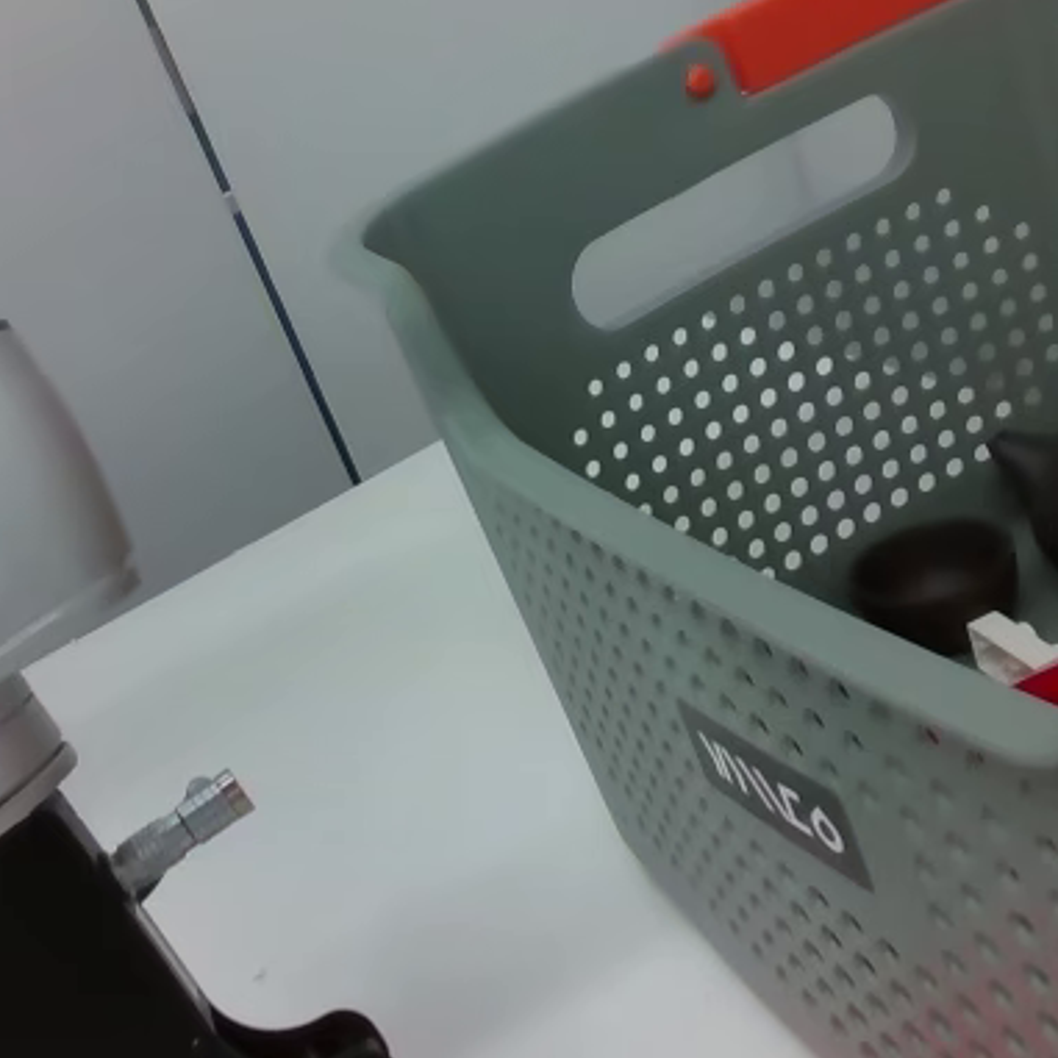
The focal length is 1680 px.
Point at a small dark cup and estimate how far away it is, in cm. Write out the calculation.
Pixel: (931, 584)
Edge pixels: (851, 587), (1017, 587)
Span in pixels = 1017 - 851 = 166 px
Real span ≈ 4.8 cm
Distance = focal length · real span / span in pixels = 1680 · 4.8 / 166 = 48.6 cm
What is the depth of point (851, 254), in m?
0.493
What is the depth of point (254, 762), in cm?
60.4
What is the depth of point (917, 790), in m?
0.259
